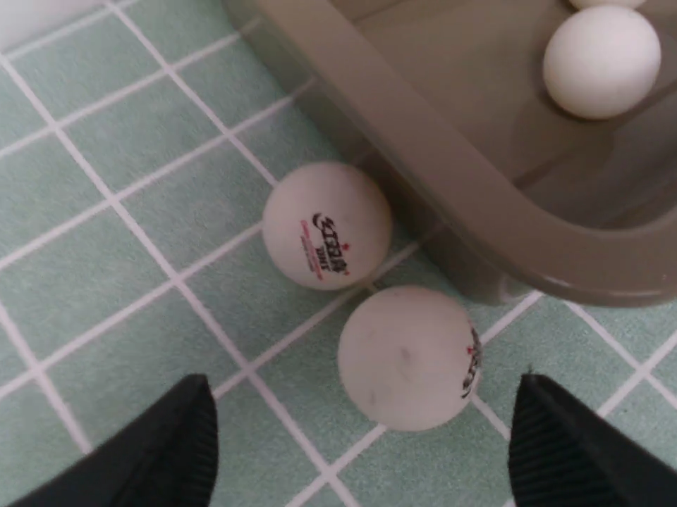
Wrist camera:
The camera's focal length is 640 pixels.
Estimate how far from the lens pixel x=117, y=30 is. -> Roughly 26.2 cm
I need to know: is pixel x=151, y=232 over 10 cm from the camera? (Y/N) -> Y
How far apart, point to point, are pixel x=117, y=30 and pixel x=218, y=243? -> Roughly 11.1 cm
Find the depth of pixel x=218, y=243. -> Roughly 21.5 cm
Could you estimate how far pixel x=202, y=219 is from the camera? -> Roughly 22.0 cm
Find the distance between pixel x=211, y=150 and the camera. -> Roughly 23.5 cm
